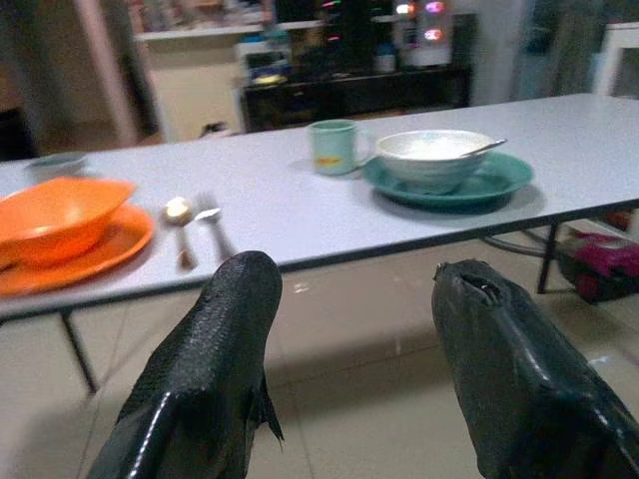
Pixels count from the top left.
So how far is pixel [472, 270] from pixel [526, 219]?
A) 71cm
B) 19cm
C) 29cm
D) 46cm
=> D
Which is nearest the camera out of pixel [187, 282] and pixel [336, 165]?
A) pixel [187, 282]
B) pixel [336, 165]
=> A
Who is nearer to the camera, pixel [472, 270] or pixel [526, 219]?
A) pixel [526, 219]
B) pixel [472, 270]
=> B
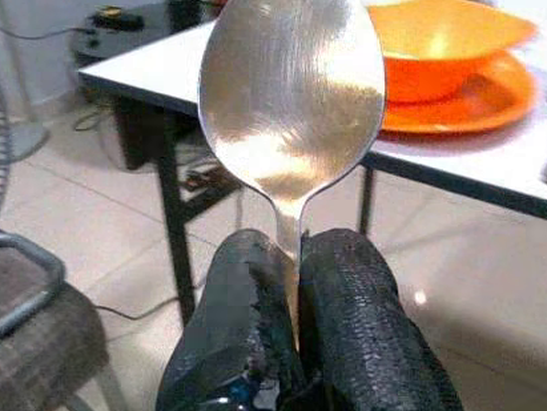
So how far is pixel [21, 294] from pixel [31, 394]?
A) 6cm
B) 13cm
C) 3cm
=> B
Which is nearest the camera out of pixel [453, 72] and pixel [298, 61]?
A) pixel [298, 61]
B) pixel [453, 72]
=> A
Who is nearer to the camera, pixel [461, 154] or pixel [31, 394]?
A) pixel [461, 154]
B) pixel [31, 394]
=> A
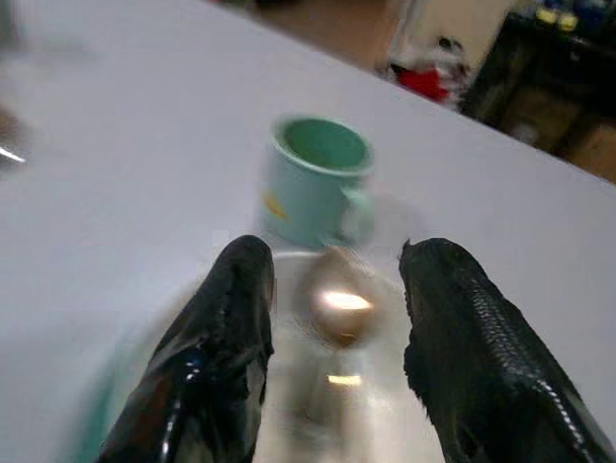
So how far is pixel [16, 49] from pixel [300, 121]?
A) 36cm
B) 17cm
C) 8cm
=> A
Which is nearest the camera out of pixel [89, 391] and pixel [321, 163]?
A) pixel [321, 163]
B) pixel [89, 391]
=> B
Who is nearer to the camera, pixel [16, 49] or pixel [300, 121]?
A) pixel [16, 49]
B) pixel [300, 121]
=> B
